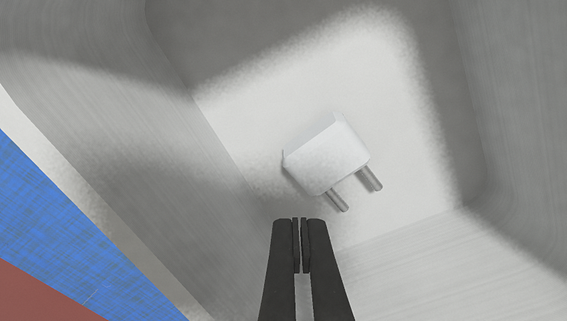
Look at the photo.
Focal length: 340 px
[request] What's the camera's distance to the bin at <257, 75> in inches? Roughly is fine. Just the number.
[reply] 6
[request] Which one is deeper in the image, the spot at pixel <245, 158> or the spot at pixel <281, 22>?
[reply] spot at pixel <245, 158>
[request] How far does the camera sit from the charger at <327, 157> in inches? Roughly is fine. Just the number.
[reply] 6
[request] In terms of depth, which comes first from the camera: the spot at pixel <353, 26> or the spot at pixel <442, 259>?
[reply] spot at pixel <353, 26>
